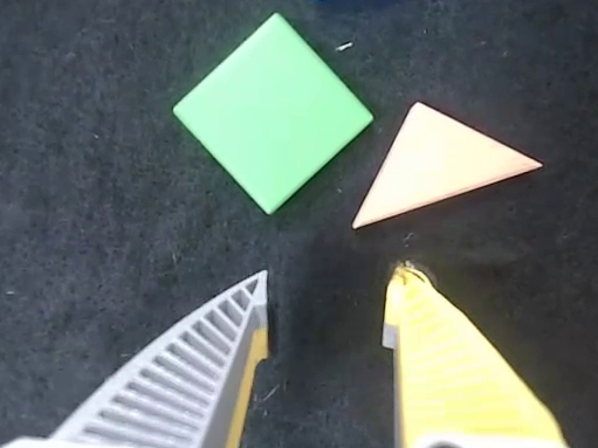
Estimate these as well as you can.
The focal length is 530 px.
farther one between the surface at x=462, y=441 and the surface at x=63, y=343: The surface at x=63, y=343.
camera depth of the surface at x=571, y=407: 14.4 cm.
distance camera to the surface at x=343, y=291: 14.1 cm.
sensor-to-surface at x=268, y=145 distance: 12.9 cm.
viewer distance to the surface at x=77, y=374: 14.3 cm.
